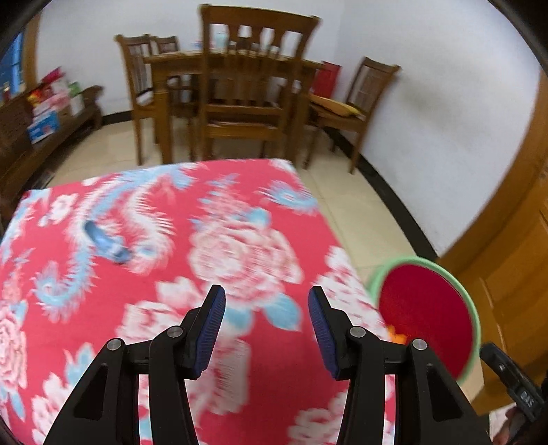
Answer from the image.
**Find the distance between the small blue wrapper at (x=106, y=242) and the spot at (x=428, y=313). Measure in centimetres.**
55.5

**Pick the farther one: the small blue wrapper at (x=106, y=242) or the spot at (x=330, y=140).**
spot at (x=330, y=140)

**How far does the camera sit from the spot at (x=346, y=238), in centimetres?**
107.3

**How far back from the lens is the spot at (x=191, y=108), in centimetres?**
102.9

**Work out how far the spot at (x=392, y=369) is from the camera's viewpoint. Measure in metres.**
0.059

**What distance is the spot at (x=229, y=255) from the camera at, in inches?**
8.8

